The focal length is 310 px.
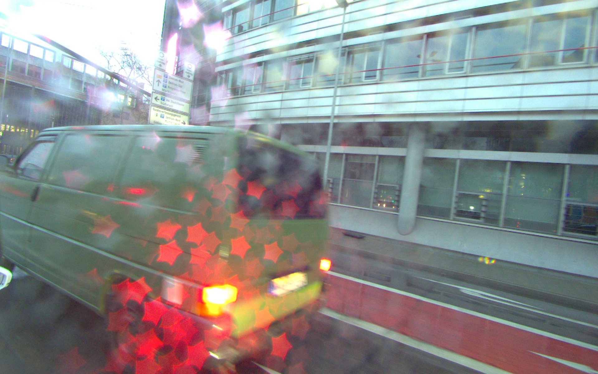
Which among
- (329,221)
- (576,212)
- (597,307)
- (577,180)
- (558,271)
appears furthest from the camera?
(576,212)

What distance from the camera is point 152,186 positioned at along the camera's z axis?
2.30 meters

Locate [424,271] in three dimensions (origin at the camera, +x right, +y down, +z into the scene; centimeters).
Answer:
(327, 193, 812)

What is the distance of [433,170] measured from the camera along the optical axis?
11.8 metres

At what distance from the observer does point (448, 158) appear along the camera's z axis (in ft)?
37.2

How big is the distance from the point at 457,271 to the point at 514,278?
1456 millimetres

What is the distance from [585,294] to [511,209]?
3.51 metres

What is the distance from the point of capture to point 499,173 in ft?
34.9

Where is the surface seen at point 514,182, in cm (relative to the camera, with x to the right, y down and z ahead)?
(725, -41, 1038)

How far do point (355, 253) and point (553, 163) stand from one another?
6.85 metres

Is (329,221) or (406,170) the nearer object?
(329,221)

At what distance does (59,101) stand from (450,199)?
6662 centimetres

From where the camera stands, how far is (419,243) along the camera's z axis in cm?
1080

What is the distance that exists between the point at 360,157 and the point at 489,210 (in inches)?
207

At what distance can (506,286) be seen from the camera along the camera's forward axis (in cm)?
736

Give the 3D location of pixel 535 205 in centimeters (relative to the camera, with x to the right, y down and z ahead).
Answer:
(762, 31, 996)

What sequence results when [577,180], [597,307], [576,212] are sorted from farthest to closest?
[576,212] → [577,180] → [597,307]

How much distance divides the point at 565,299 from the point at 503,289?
1.15 m

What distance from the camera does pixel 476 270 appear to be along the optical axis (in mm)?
8271

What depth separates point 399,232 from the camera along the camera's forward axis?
448 inches

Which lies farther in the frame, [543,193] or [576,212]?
[576,212]

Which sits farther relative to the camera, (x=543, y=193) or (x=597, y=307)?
(x=543, y=193)

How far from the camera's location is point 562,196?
9.69 meters
